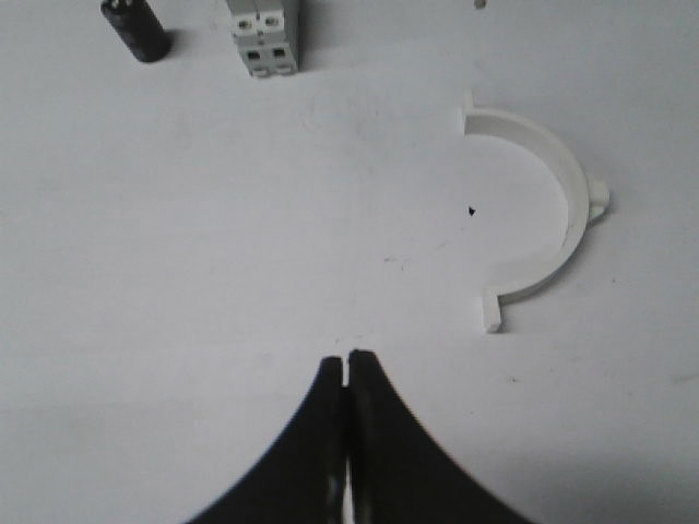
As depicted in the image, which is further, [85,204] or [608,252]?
[85,204]

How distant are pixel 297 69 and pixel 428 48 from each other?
0.092 meters

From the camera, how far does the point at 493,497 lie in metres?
0.066

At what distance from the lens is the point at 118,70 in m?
0.405

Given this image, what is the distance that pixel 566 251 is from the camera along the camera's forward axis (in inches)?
11.22

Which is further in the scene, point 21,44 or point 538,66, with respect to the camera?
point 21,44

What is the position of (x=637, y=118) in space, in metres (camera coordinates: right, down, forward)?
(0.178, -0.080, 0.331)

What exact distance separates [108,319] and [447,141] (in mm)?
236

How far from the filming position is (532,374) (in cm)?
28.1

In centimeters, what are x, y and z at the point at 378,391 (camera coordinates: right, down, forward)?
(0.6, 2.5, 9.5)

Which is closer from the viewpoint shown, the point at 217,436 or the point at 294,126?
the point at 217,436

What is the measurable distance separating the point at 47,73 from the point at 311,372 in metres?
0.312

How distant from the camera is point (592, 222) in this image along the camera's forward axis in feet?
1.014

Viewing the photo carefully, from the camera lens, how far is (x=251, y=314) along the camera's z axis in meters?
0.316

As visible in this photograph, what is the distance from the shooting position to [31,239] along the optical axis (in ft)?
1.170

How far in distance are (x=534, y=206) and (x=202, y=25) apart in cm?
28.0

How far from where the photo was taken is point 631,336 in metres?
0.282

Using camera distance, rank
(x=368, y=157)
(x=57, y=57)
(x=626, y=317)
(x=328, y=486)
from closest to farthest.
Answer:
(x=328, y=486) → (x=626, y=317) → (x=368, y=157) → (x=57, y=57)

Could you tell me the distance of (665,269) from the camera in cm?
29.3

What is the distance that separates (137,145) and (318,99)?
130mm

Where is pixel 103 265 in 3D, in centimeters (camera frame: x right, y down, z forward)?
(-15.3, 1.0, 34.2)

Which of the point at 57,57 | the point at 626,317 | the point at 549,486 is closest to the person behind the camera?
the point at 549,486

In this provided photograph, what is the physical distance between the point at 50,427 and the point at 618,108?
38.5 centimetres
